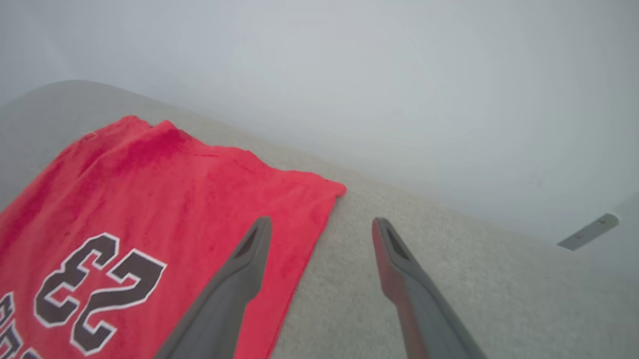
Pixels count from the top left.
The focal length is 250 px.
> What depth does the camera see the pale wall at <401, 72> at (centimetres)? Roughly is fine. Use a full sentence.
Seen from the camera, the pale wall at <401, 72> lies at a depth of 33cm.
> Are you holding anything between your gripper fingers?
No, my gripper fingers are open with nothing held between them.
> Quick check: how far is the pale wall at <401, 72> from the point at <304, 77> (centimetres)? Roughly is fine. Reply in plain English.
Straight-line distance, the pale wall at <401, 72> to the point at <304, 77>: 14cm.
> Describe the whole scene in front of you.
A red garment with black, white-edged numbers is spread on a plain grey surface at the left. Behind the surface is a pale, blank background, and a small grey strip is visible at the right. Two dark gripper fingers reach in from the bottom.
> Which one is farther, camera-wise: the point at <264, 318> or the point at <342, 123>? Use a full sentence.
Of the point at <264, 318> and the point at <342, 123>, the one sitting further away is the point at <342, 123>.
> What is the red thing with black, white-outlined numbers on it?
A sports jersey or similar shirt
